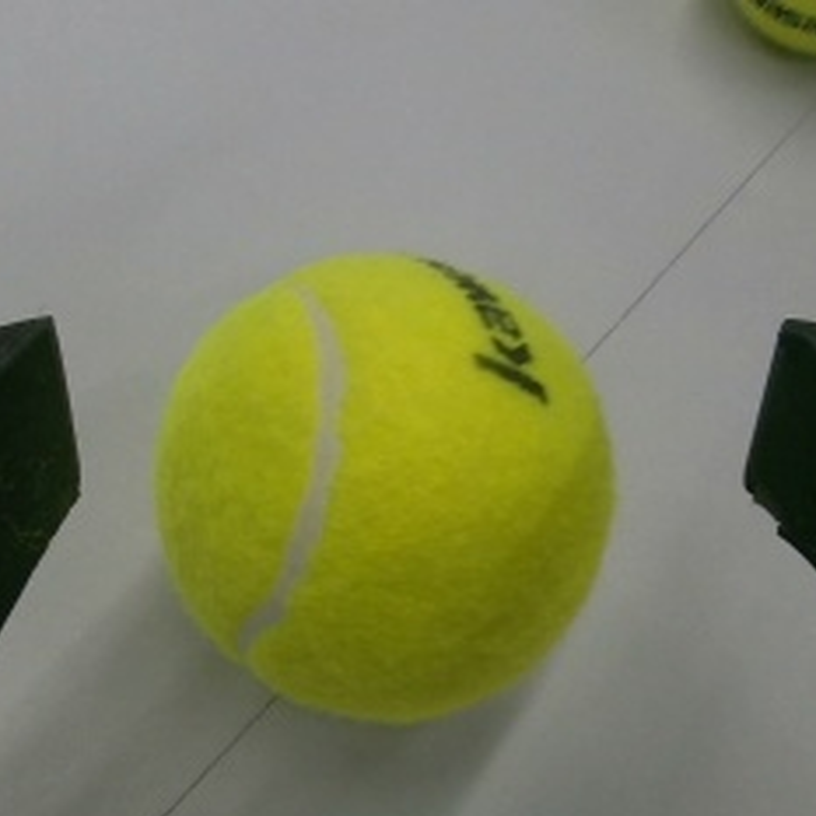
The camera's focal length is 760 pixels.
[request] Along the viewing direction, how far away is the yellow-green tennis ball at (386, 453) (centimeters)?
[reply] Approximately 8 centimeters
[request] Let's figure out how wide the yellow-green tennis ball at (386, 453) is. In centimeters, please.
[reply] Approximately 6 centimeters
